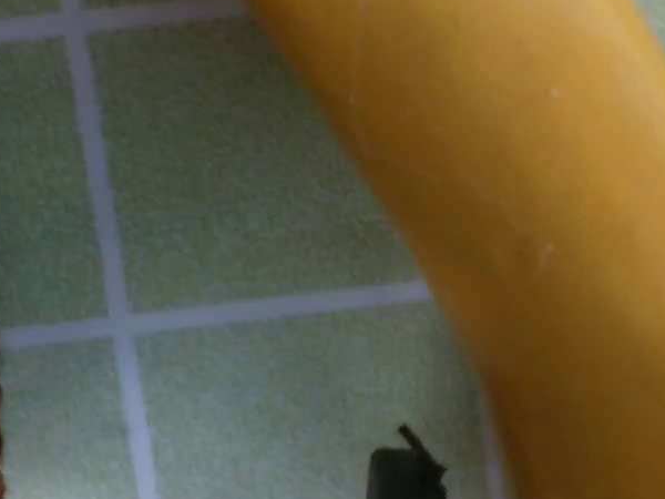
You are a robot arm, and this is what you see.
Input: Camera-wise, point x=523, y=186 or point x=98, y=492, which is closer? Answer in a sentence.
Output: Point x=523, y=186 is closer to the camera.
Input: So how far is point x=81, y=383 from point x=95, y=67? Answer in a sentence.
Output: The distance is about 1.6 inches.
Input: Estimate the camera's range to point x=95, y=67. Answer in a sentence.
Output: It's roughly 5.0 inches from the lens.
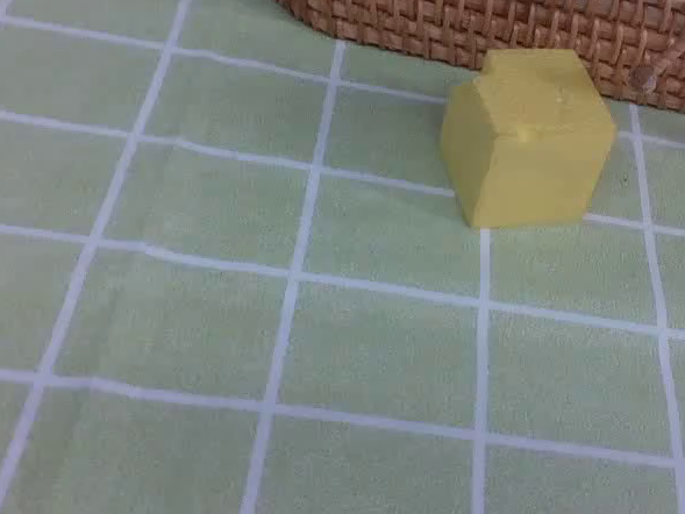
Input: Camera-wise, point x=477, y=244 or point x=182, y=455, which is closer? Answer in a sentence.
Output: Point x=182, y=455 is closer to the camera.
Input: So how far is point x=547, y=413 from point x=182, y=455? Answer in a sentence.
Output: The distance is about 3.3 inches.
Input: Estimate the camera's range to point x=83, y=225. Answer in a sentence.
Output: It's roughly 10.4 inches from the lens.
